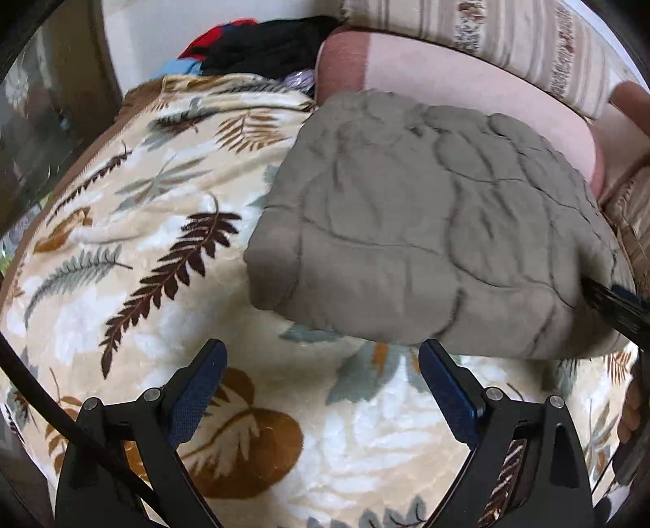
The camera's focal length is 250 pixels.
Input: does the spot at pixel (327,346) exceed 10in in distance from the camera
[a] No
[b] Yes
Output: a
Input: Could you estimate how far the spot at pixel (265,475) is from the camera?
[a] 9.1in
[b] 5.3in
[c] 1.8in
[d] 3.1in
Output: b
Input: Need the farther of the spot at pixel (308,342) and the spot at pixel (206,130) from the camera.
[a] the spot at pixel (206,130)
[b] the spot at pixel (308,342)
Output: a
